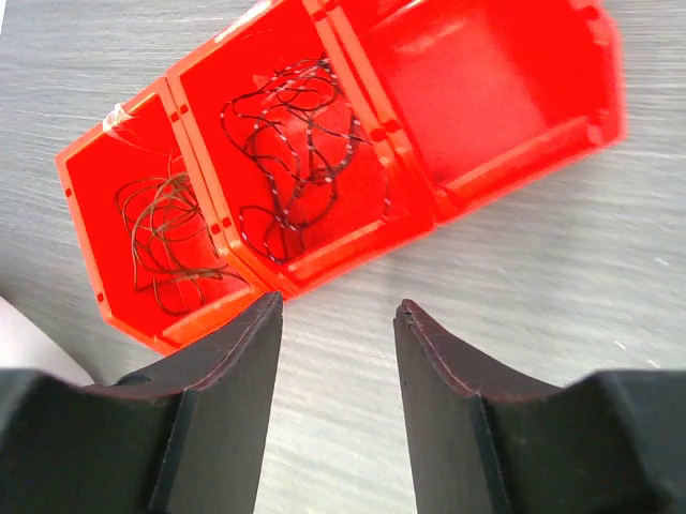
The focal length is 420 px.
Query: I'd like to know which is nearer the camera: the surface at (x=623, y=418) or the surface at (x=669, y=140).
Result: the surface at (x=623, y=418)
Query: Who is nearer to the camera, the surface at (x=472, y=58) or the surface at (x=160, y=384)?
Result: the surface at (x=160, y=384)
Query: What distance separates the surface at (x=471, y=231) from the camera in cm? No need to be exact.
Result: 30 cm
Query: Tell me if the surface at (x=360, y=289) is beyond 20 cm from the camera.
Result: yes
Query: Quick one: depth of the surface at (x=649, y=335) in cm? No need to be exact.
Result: 26 cm
